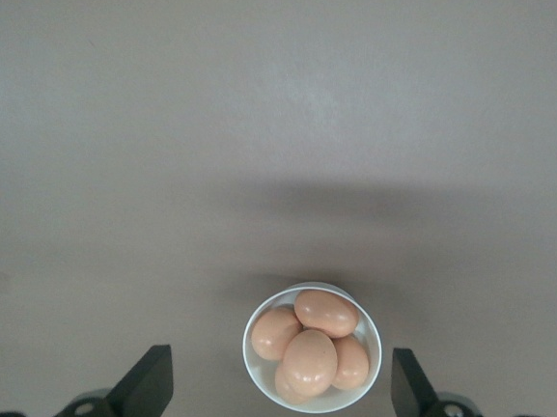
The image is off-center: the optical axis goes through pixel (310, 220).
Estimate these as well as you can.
Operator: Output the position of the orange-brown egg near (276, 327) minus the position of the fingertips, along camera axes x right, y down, z forward, in centimeters.
Robot: (-1.8, 3.2, 15.6)
